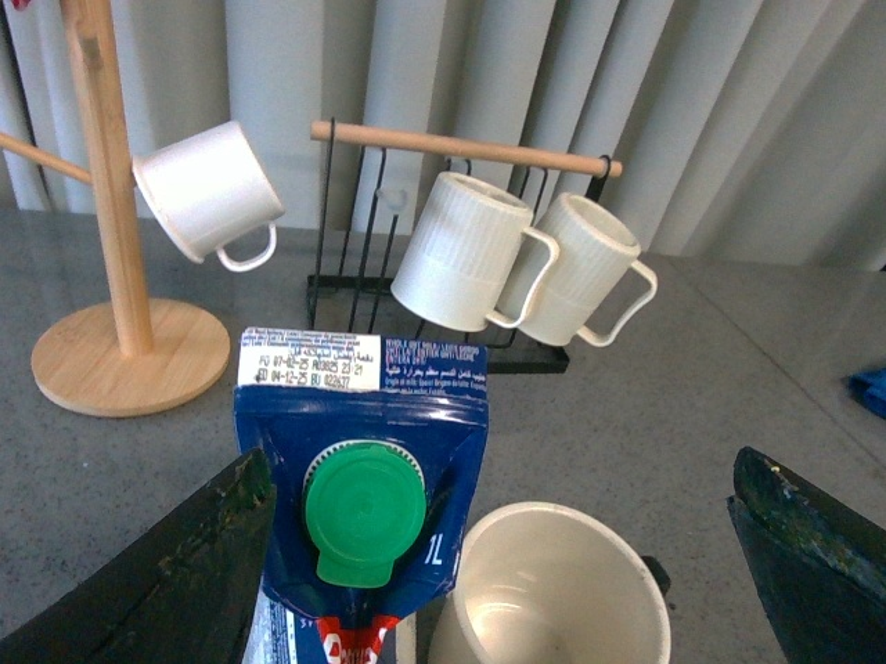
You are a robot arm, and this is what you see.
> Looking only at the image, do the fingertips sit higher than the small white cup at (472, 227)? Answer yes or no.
no
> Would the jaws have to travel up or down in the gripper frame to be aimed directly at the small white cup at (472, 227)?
down
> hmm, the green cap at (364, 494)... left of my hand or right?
left
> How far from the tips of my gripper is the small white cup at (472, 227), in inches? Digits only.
11.4
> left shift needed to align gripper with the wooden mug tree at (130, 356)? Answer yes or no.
yes
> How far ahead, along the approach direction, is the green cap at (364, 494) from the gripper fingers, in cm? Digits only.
2.0
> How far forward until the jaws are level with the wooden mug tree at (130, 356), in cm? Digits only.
25.4
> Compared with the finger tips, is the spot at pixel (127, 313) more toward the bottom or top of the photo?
top
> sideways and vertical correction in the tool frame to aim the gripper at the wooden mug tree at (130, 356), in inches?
9.1 to the left, then 5.3 down
